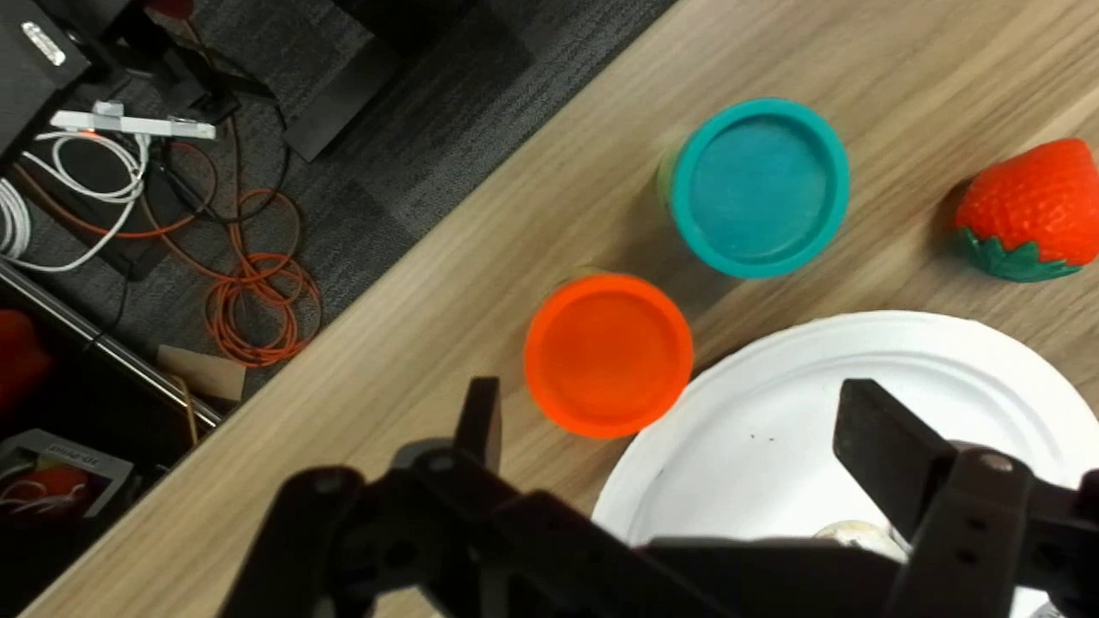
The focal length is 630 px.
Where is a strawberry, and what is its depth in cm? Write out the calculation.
Pixel: (1035, 210)
Edges: (1013, 157), (1051, 279)
Size in pixels = sqrt((1051 - 1013)^2 + (279 - 157)^2) = 128 px
Physical size ≈ 4.3 cm
Depth = focal length * physical size / size in pixels = 630 * 4.3 / 128 = 21.2 cm
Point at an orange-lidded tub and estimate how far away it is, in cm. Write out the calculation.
Pixel: (607, 354)
Edges: (524, 356), (693, 356)
Size in pixels = 693 - 524 = 169 px
Physical size ≈ 5.1 cm
Depth = focal length * physical size / size in pixels = 630 * 5.1 / 169 = 19.0 cm
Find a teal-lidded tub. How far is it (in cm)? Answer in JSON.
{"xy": [760, 189], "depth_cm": 18.4}
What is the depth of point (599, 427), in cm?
19.4
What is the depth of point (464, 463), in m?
0.12
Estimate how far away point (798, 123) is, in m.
0.17
